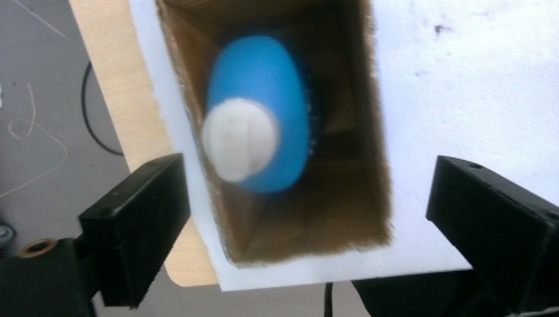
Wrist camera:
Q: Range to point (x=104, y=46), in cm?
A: Somewhere near 34.5 cm.
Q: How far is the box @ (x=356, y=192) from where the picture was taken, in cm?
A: It's 22.7 cm away.
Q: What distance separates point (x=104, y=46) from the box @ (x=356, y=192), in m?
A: Looks like 0.339 m.
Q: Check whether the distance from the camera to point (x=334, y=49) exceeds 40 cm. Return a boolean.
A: false
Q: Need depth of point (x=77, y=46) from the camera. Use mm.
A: That's 1045 mm.
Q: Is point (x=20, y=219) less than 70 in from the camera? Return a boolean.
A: true
